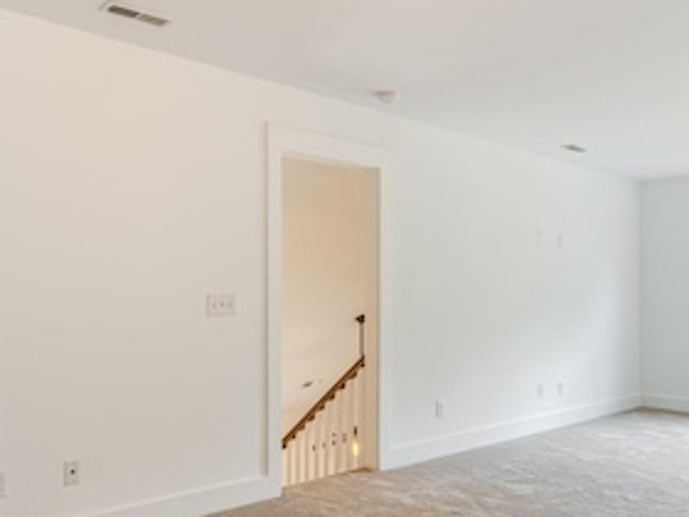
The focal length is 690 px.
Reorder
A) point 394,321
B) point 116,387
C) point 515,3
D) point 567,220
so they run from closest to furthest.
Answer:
point 515,3 → point 116,387 → point 394,321 → point 567,220

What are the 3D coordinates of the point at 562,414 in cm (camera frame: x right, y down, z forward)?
(206, 147, 624)

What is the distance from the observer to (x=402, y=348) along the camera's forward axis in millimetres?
4970

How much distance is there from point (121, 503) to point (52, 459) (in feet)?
1.39

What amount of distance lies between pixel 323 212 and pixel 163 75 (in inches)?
122

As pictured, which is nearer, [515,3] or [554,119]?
[515,3]

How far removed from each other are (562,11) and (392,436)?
304 centimetres

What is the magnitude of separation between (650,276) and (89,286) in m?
5.87

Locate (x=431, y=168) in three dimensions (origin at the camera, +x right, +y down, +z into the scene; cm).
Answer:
(69, -68, 527)

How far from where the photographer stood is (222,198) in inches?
161

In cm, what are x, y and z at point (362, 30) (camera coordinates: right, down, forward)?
(11, -112, 351)

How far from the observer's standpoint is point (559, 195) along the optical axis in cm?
640

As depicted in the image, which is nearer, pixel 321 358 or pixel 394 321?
pixel 394 321

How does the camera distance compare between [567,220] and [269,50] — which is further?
[567,220]

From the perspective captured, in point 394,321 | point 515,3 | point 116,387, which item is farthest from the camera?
point 394,321

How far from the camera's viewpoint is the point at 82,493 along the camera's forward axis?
11.6 feet

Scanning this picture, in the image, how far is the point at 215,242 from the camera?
4052 millimetres

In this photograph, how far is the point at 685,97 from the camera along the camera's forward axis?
4.34 metres

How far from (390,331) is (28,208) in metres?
2.41

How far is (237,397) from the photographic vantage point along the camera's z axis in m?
4.08

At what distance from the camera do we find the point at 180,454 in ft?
12.7

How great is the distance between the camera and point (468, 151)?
5574mm

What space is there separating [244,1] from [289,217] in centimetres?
391
